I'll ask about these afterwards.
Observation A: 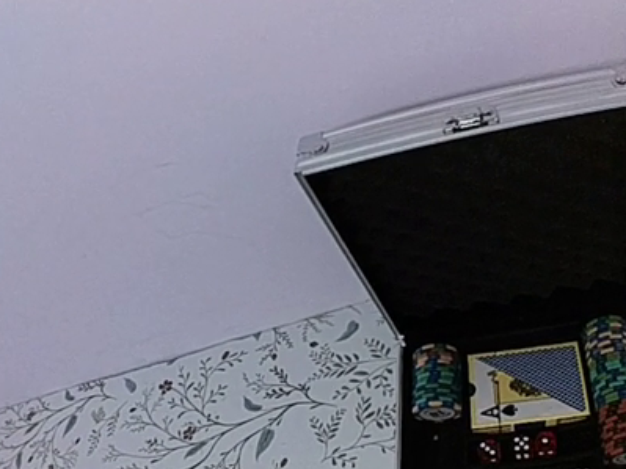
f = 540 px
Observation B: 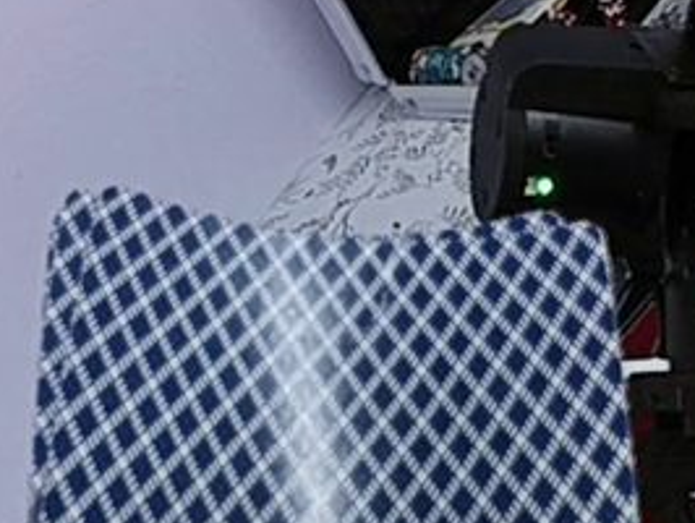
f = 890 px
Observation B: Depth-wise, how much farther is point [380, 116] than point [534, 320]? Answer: 0.662 meters more distance.
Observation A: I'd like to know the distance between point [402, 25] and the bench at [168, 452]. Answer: Roughly 0.441 meters.
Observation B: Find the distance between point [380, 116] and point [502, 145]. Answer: Around 0.481 meters, point to point.
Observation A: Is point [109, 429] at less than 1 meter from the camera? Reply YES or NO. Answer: YES
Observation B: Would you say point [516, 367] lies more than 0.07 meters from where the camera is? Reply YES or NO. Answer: YES
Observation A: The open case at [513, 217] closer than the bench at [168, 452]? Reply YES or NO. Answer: YES
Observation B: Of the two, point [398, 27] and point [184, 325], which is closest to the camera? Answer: Point [184, 325] is closest.
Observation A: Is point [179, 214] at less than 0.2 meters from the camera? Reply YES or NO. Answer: NO
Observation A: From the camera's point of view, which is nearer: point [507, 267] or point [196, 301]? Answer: Point [507, 267] is closer.
